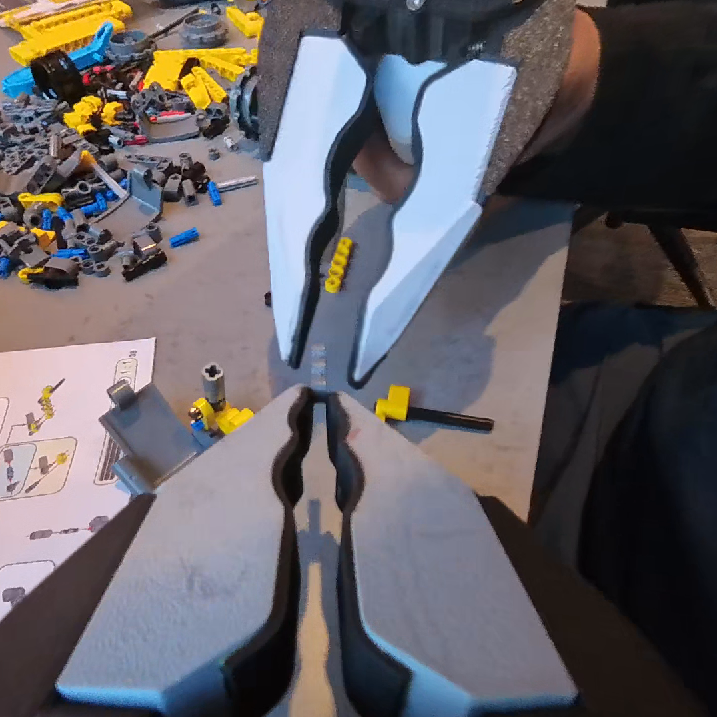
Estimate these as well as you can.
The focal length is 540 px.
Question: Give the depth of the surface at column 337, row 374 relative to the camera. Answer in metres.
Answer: Maybe 0.236 metres.

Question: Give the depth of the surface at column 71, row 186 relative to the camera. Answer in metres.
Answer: Maybe 0.324 metres.

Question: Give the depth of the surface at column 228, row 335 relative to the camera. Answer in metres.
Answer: Maybe 0.251 metres.

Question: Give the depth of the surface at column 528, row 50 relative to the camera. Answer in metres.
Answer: Maybe 0.179 metres.

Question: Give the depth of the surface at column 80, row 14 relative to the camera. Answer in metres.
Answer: Maybe 0.477 metres.

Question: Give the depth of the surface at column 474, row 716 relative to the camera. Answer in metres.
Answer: Maybe 0.058 metres.

